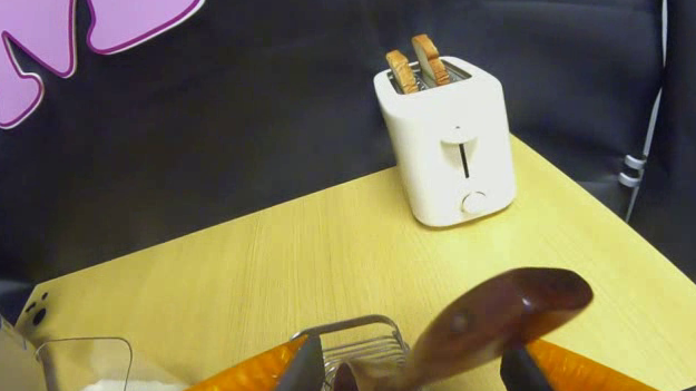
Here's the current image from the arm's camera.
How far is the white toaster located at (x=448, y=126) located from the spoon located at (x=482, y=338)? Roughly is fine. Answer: About 10 inches.
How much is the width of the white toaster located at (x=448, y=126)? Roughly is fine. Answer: About 4 inches.
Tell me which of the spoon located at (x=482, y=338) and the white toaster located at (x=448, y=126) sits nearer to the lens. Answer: The spoon.
